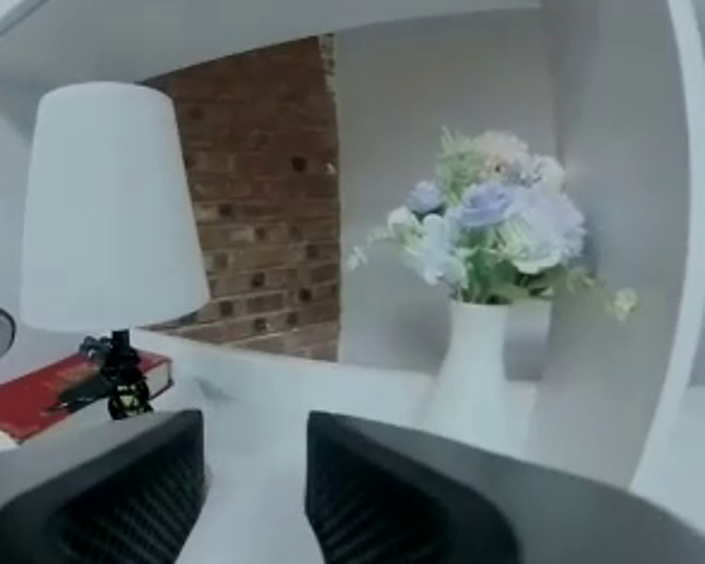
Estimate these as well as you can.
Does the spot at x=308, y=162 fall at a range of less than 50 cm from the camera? No.
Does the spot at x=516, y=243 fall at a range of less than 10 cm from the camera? No.
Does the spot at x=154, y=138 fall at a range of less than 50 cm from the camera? Yes.
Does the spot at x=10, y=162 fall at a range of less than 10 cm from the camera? No.
